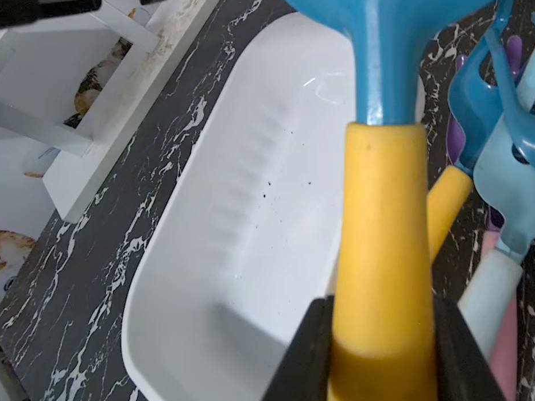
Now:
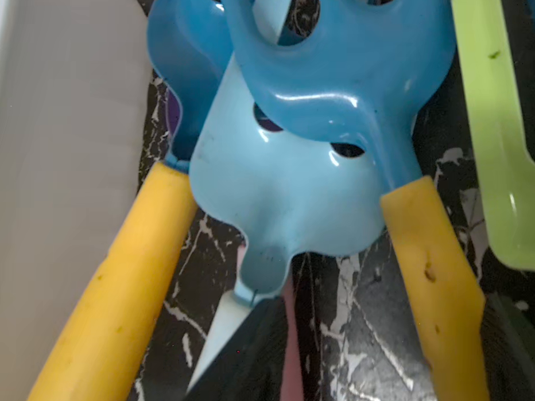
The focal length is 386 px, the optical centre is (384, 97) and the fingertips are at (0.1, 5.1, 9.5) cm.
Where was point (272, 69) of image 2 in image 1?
[526, 127]
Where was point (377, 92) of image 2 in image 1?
out of view
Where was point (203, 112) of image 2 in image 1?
[480, 145]
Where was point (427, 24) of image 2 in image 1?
out of view
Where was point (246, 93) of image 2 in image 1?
[508, 138]
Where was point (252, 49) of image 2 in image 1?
[515, 113]
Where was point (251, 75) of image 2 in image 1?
[512, 128]
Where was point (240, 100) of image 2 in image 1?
[504, 141]
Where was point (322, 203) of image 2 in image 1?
out of view
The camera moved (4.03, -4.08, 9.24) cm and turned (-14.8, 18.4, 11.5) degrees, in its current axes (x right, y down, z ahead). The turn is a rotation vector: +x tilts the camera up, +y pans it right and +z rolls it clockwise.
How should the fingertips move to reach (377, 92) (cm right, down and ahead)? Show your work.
Match in image 1: out of view, so can't triangulate
Depth ≈ 11.0 cm
Right of the camera = (x - centre x) * depth / focal length = (377 - 384) * 11.0 / 386 = -0.2 cm
Down from the camera = (y - centre y) * depth / focal length = (92 - 97) * 11.0 / 386 = -0.1 cm
From the fingertips = (right, down, depth) - fingertips = (-0.2, -0.1, 11.0) - (0.1, 5.1, 9.5) = (-0.3, -5.2, 1.5) cm
Between the fingers? no
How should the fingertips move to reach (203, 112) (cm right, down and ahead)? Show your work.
Match in image 1: (480, 145)
Lens distortion: small
Without the rotation = (480, 145) rotated by (14.8, -18.4, -11.5) degrees = (352, 37)
Disparity in x = 352 - 203 = 149 px
Pixels from centre = 352 - 384 = -32 px
Depth = (focal length * move right - pixels from centre * move ahead) / disparity = (386 * 4.03 - (-32) * 9.24) / 149 = (1555.58 - (-295.68)) / 149 = 1851.26 / 149 = 12.4 cm
Right of the camera = (x - centre x) * depth / focal length = (203 - 384) * 12.4 / 386 = -5.8 cm
Down from the camera = (y - centre y) * depth / focal length = (112 - 97) * 12.4 / 386 = 0.5 cm
From the fingertips = (right, down, depth) - fingertips = (-5.8, 0.5, 12.4) - (0.1, 5.1, 9.5) = (-5.9, -4.6, 2.9) cm
Between the fingers? no
